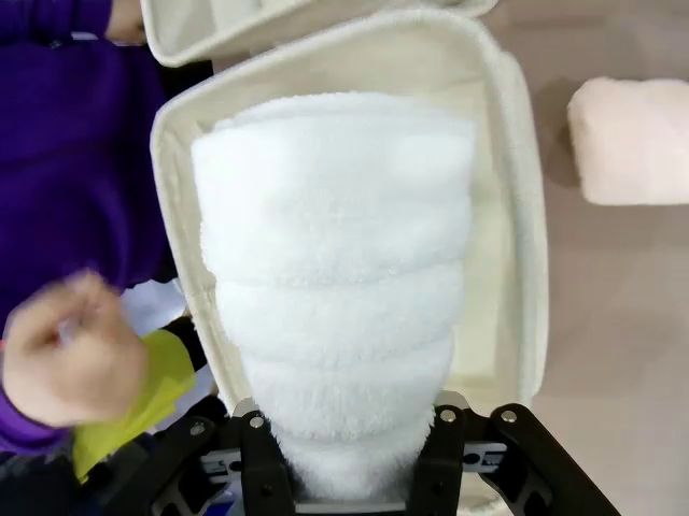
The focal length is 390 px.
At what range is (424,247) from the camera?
3.20 inches

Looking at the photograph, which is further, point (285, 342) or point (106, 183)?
point (106, 183)

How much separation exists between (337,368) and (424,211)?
0.038 metres

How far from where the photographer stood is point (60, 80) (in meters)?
0.312

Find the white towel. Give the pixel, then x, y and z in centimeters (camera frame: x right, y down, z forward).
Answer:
(339, 281), at (-0.1, 0.3, 7.8)

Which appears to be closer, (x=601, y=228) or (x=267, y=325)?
(x=267, y=325)

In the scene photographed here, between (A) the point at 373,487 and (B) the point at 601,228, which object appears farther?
(B) the point at 601,228

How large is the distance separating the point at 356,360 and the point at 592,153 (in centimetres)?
17.5

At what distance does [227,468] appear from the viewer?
9.6 cm

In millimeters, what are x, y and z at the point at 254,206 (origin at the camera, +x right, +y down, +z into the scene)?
(-18, -11, 75)

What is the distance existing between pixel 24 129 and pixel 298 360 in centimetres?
40.7

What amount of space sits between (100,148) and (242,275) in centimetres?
39.6

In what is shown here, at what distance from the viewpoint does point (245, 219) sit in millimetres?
77

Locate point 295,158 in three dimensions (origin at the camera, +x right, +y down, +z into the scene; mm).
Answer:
(-9, -20, 69)

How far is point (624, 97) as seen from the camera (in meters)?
0.153

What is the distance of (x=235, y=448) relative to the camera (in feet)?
0.313

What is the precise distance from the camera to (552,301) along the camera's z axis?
0.883 feet

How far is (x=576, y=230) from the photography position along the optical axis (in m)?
0.244
